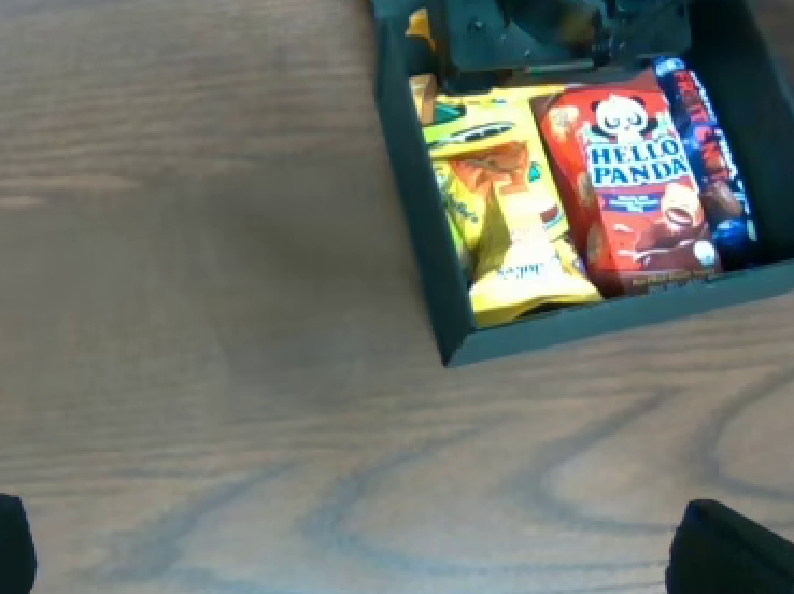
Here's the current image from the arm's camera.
To center on the container seen at (631,310), the arm must translate right.
Right now, the Hello Panda box seen at (631,181) is 328mm from the gripper tips.
The approach depth from the fingertips to the container seen at (631,310) is about 220mm.
